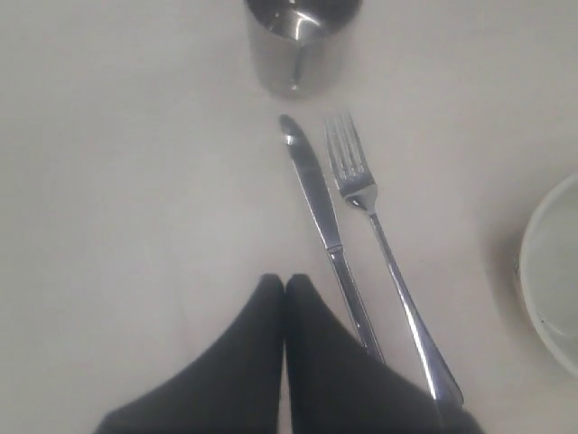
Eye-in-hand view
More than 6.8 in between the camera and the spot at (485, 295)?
yep

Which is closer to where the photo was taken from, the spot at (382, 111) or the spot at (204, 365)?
spot at (204, 365)

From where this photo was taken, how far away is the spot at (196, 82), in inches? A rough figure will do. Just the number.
12

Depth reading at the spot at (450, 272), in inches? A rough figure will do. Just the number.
11

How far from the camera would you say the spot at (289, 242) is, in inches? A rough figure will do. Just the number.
11

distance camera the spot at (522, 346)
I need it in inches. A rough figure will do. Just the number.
11

